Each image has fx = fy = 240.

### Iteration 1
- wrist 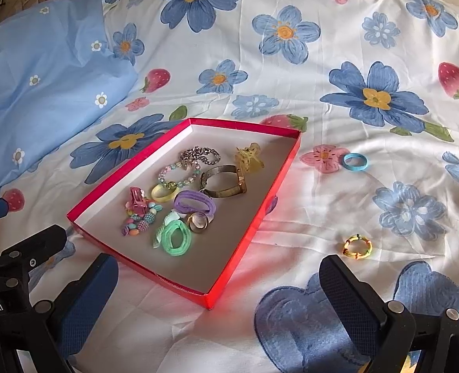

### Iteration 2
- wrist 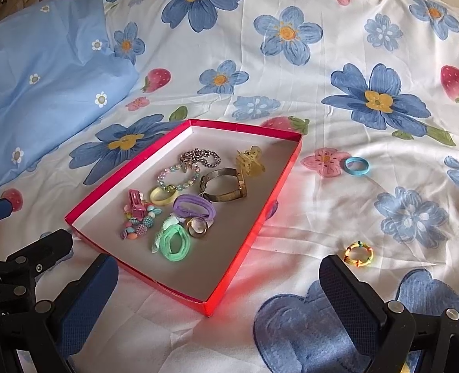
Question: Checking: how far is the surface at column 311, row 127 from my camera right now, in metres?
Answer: About 0.439 metres.

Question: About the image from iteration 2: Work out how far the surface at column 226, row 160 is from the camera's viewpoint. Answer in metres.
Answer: About 0.361 metres.

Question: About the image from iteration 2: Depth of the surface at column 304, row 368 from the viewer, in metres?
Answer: About 0.122 metres.

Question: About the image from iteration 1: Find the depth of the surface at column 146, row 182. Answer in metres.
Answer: About 0.337 metres.

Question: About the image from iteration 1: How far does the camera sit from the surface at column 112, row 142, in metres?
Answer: About 0.498 metres.

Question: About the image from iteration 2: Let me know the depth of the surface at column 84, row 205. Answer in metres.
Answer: About 0.273 metres.

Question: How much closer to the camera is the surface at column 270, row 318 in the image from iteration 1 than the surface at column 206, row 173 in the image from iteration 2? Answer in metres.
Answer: 0.180 metres.

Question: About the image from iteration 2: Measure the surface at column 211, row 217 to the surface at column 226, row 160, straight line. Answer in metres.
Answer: About 0.129 metres.

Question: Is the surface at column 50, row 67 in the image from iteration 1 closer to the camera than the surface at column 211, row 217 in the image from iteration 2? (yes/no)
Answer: No.

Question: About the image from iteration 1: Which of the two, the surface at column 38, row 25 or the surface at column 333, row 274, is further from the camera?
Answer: The surface at column 38, row 25.

